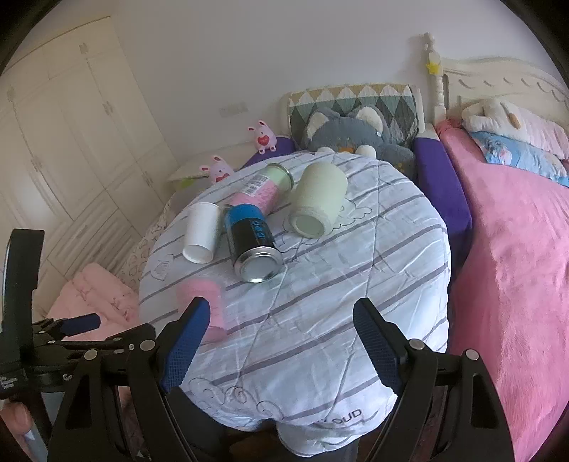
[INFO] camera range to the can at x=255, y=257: 26.3 centimeters
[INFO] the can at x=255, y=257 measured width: 5.9 centimeters
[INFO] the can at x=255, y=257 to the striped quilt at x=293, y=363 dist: 13.0 centimeters
